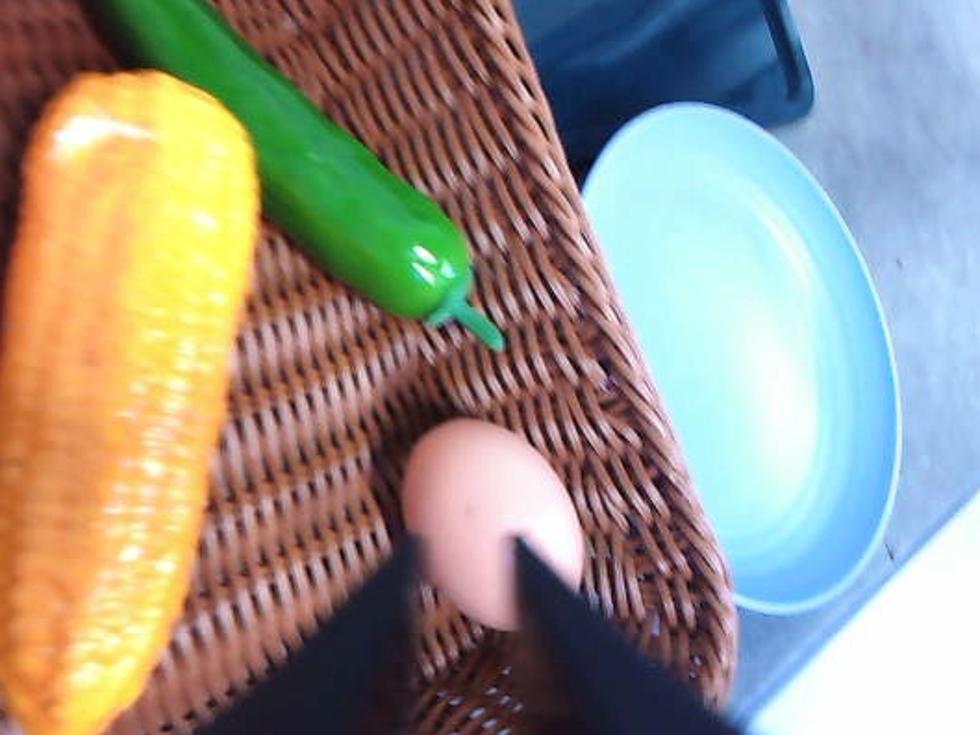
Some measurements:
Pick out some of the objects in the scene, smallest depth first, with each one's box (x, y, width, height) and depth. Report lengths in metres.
brown egg: [402, 418, 182, 211]; 0.216 m
light blue oval plate: [584, 104, 316, 509]; 0.377 m

